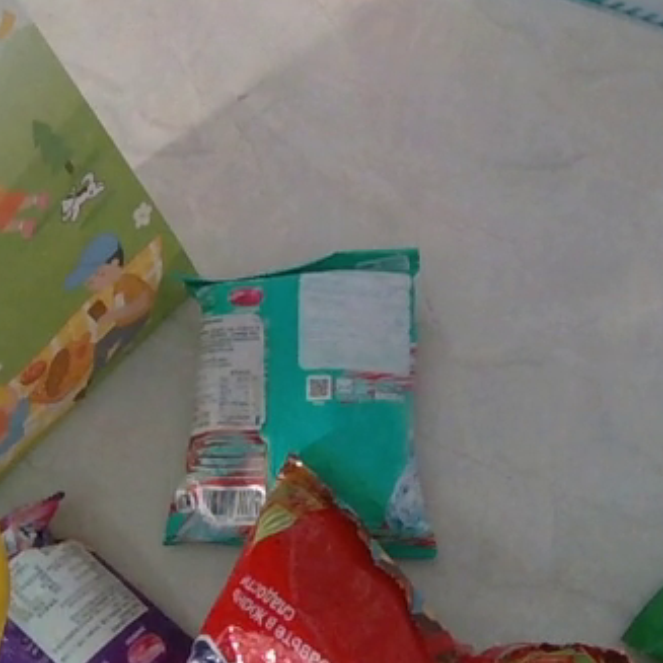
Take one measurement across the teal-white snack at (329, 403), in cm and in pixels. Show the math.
Real size ≈ 10.7 cm
Endpoints: (197, 403), (412, 403)
Size in pixels = 412 − 197 = 215 px
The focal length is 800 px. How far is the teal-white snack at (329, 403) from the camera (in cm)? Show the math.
Distance = focal length × real size / size in pixels = 800 × 10.7 / 215 = 39.8 cm
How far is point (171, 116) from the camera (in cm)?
56.1
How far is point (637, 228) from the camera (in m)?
0.455
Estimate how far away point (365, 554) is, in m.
0.323
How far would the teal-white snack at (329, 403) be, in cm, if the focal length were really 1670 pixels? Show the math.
Distance = focal length × real size / size in pixels = 1670 × 10.7 / 215 = 83.1 cm
